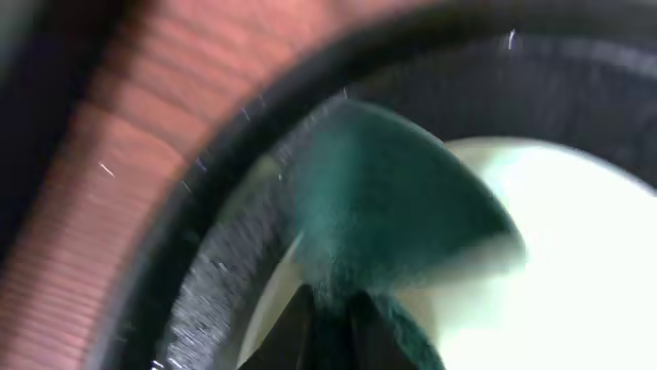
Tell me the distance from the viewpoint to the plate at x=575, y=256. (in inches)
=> about 5.3 in
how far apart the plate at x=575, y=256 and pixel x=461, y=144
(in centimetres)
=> about 6.4 cm
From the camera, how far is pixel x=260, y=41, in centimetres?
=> about 14.6 cm
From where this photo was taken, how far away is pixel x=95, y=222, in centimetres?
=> about 12.8 cm
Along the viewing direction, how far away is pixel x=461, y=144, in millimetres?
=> about 137 mm
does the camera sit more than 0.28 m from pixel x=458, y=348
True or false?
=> false
